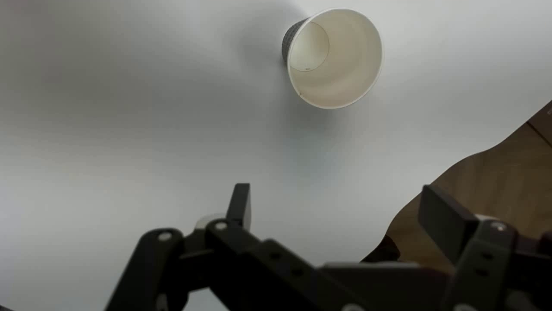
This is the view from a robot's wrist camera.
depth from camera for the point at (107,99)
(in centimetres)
The depth is 39.6 centimetres.
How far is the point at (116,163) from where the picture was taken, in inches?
It's roughly 17.0 inches from the lens.
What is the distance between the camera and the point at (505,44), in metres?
That's 0.440 metres.
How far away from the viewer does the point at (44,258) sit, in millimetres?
The point at (44,258) sits about 476 millimetres away.
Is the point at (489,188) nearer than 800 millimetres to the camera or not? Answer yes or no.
no
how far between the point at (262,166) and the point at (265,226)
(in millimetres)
Around 105 millimetres, point to point.
